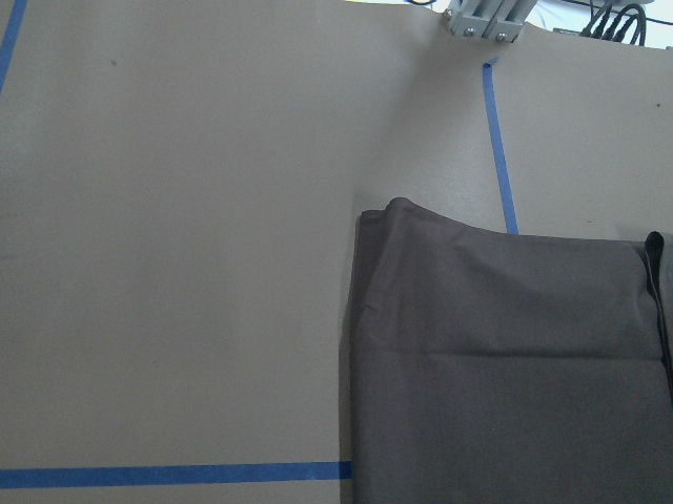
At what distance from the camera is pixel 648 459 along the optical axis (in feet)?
1.116

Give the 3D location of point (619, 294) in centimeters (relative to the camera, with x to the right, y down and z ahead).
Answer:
(22.4, 3.1, 38.7)

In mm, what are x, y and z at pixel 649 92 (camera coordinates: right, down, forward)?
(313, -163, 488)

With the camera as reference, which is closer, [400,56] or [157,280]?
[157,280]

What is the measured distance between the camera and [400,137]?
1.340ft

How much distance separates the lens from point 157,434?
0.290 metres

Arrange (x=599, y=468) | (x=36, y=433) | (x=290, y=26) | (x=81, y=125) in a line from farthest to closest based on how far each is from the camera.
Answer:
(x=290, y=26) > (x=81, y=125) > (x=599, y=468) > (x=36, y=433)

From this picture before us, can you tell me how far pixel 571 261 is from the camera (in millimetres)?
392

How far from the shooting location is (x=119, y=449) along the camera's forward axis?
284 mm

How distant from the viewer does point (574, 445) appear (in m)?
0.334

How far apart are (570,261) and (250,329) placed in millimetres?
257

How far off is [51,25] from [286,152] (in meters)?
0.214

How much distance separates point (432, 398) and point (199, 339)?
0.523 ft

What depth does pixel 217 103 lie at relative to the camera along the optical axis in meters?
0.387

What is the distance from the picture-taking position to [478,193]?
1.317ft

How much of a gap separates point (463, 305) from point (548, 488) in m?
0.132

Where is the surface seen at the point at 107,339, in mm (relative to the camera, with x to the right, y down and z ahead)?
(-143, 53, 305)

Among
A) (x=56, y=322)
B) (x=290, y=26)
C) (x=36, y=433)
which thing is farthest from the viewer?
(x=290, y=26)

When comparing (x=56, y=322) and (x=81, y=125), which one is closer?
(x=56, y=322)

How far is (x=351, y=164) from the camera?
39.0 centimetres

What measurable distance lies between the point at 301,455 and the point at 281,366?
0.181 ft

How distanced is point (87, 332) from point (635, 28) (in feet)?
2.118
